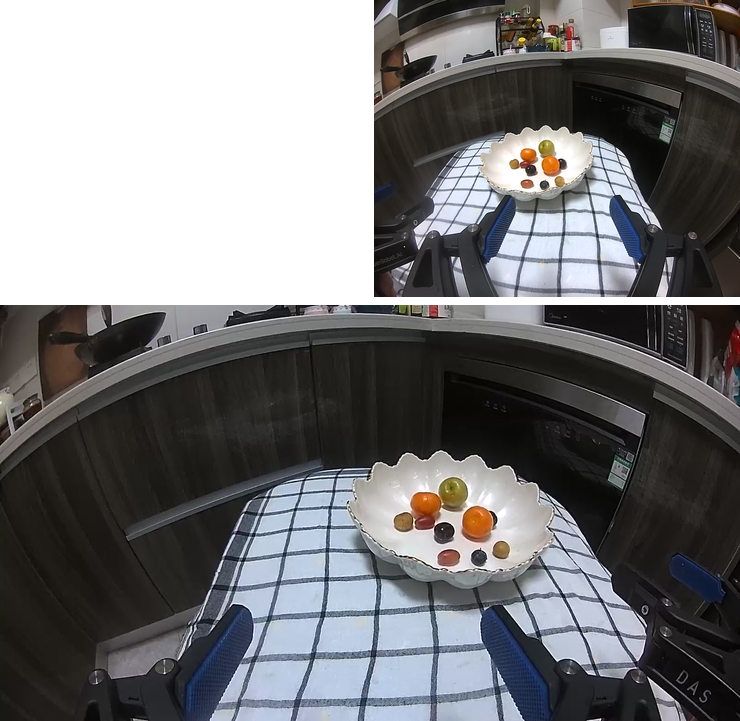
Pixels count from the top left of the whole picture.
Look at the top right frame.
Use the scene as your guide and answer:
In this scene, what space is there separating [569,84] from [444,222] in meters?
0.855

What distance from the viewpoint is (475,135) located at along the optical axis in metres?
0.724

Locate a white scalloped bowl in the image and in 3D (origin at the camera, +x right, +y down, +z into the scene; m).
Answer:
(500, 154), at (-0.165, 0.018, 0.431)

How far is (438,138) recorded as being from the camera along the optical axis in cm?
61.7

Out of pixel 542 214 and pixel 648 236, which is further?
pixel 542 214

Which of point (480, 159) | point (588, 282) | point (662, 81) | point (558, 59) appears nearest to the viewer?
point (588, 282)

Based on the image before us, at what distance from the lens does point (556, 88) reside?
0.824 meters

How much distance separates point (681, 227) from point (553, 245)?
52.4 cm

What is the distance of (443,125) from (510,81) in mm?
399

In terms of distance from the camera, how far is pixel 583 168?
359 millimetres

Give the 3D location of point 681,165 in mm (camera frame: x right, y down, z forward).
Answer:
(402, 49, 375)

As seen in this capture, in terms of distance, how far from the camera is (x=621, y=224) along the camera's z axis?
87 mm

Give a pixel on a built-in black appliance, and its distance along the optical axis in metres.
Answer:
(625, 122), 0.569 metres

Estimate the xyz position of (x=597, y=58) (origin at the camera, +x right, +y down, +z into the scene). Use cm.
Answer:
(17.0, -39.1, 56.9)

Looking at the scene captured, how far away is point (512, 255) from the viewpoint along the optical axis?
0.209m

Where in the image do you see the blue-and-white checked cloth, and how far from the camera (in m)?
(560, 245), 0.228 m

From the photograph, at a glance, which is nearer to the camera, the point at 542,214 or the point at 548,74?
the point at 542,214

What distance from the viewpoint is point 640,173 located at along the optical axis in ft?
1.866

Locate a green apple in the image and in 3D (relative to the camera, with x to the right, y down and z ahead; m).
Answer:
(546,148), at (-0.029, -0.001, 0.435)

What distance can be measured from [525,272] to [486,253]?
0.614ft

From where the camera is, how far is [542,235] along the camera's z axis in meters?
0.248
